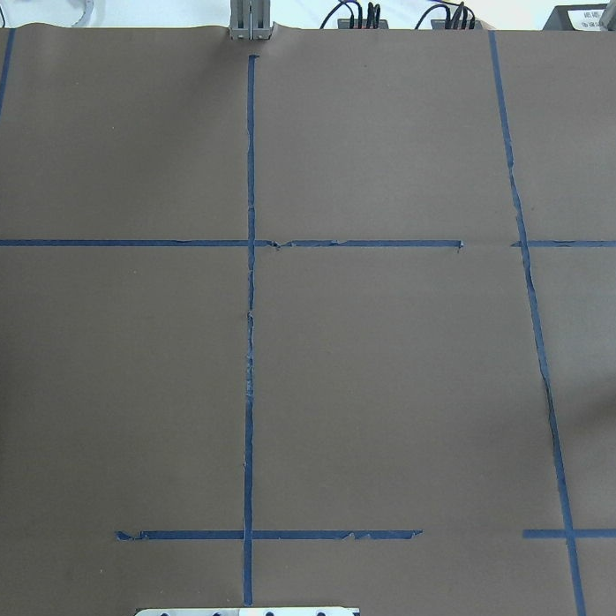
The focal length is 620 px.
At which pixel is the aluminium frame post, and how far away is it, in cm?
(249, 19), 98.9 cm
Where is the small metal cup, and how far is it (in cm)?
(615, 17), 107.8 cm
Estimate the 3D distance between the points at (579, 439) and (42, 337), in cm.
72.6
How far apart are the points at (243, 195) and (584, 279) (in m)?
0.509
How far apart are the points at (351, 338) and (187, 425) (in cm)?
25.3
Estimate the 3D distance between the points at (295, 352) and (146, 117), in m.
0.451
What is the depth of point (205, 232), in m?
0.903
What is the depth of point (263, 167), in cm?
94.4
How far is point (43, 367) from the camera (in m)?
0.828
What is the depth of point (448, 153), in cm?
95.9
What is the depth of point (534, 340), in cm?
85.1
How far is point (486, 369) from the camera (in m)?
0.835
